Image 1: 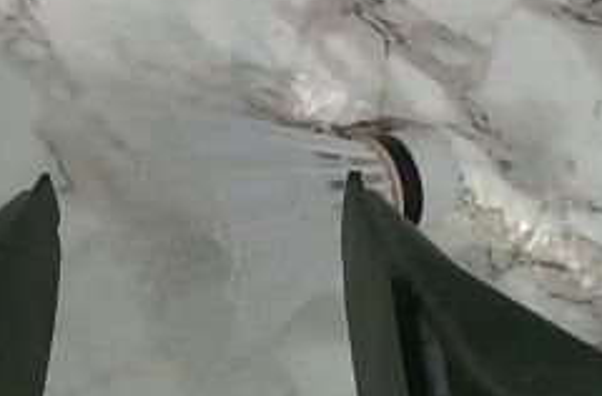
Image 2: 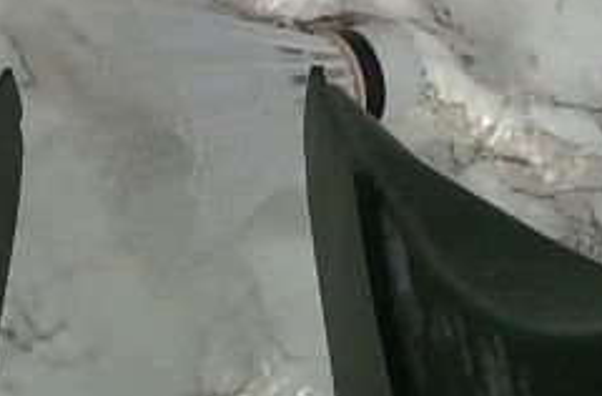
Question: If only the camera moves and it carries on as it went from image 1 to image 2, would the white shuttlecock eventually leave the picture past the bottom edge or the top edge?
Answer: The top edge

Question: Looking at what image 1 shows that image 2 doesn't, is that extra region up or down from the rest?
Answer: Up

